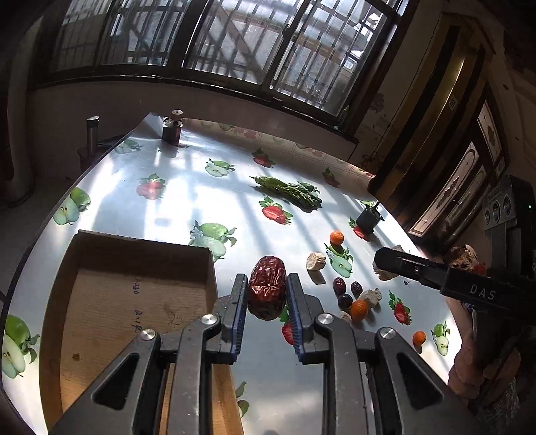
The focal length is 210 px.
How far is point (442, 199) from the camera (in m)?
2.047
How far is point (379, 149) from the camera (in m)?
1.381
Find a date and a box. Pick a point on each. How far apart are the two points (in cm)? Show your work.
Date: pixel (267, 288), depth ~ 11.5 cm
Box: pixel (141, 254), depth ~ 23.5 cm
Gap across the image ~ 16.7 cm
Depth gap = 23.5 - 11.5 = 12.0 cm
Distance = sqrt(gap across the image**2 + depth gap**2) = sqrt(16.7**2 + 12.0**2) = 20.6 cm
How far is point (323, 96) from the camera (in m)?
1.190
